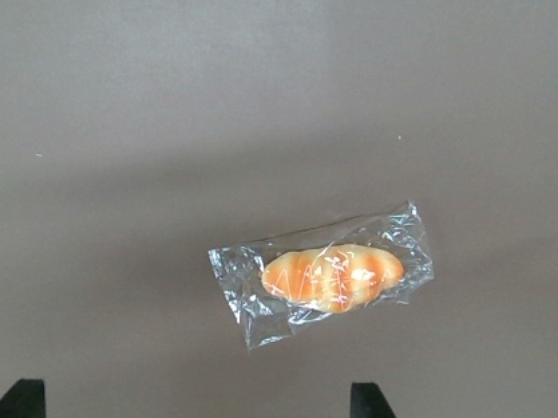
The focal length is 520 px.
1. Camera view: the wrapped bread roll left or right of the gripper?
right
2. In the approach direction, what's the distance between the fingertips and the wrapped bread roll? Report lengths in centimetres. A rough figure will do. Leave out the unit.
30
